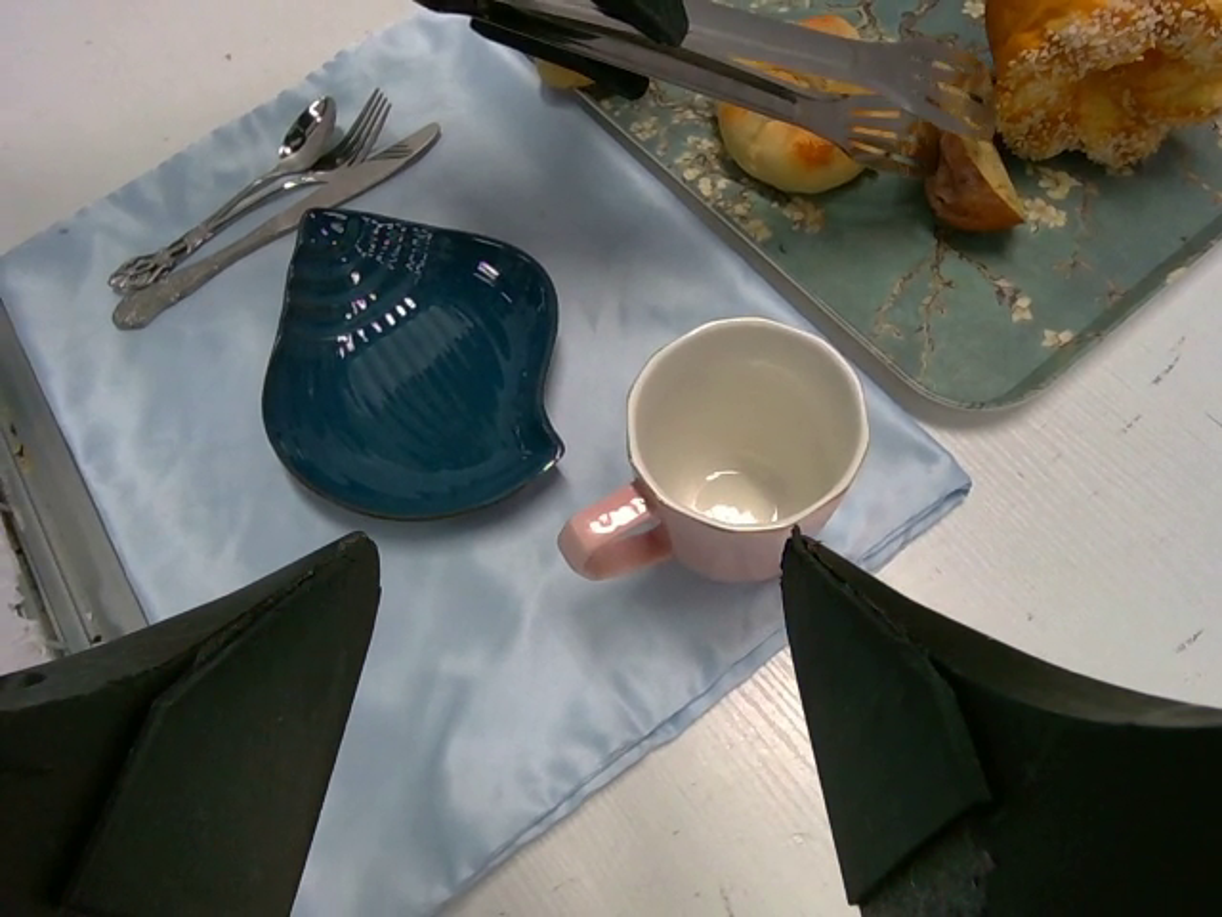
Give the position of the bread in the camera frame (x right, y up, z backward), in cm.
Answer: (17.8, 14.2, -36.6)
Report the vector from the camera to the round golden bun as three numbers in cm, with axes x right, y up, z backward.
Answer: (9.8, 17.8, -39.9)
